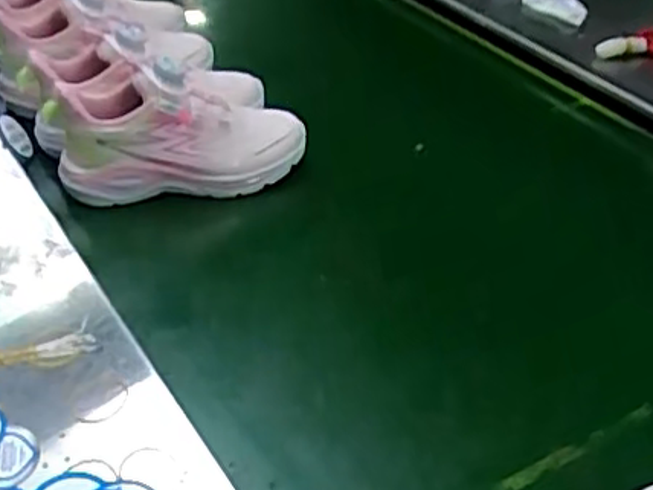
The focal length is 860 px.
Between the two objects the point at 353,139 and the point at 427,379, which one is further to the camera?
the point at 353,139

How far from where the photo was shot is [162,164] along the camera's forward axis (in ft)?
2.38

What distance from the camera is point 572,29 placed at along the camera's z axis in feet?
3.03

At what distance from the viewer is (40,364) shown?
55.3cm

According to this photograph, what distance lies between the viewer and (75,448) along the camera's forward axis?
0.52 m

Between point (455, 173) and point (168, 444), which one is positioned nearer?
point (168, 444)

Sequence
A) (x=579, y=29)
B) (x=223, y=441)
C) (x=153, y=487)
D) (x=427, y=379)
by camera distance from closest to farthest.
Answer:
(x=153, y=487)
(x=223, y=441)
(x=427, y=379)
(x=579, y=29)

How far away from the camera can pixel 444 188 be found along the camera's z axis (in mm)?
822

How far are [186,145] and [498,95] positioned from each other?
319mm

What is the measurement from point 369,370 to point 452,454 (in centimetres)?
8.7

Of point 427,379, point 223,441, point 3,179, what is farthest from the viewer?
point 3,179

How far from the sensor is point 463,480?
0.54m

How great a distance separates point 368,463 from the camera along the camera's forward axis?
1.787 ft

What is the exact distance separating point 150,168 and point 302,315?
18.8cm

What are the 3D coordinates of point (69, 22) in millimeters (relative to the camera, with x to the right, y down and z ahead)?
(-238, -206, 793)

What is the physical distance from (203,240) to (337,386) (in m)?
0.21

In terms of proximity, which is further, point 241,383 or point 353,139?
point 353,139

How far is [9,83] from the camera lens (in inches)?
31.38

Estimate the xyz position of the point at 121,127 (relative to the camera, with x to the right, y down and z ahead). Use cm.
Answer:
(-16.6, -9.5, 69.1)

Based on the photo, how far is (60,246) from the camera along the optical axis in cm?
65.4

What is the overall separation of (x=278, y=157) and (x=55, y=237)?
206mm

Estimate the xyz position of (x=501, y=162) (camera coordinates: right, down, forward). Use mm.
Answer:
(163, -77, 821)

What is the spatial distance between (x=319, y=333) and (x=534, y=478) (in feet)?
0.62
